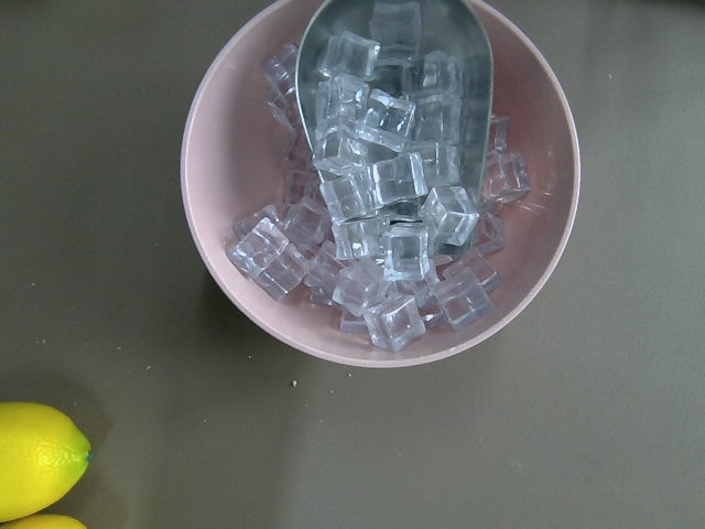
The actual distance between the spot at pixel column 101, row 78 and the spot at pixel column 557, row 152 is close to 31 cm.
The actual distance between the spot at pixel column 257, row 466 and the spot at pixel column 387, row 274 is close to 17 cm.
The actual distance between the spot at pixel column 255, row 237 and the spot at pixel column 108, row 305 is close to 14 cm.
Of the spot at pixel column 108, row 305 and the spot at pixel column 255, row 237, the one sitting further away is the spot at pixel column 108, row 305.
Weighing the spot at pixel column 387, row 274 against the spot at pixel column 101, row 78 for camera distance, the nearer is the spot at pixel column 387, row 274.
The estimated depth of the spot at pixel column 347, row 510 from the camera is 34 cm.
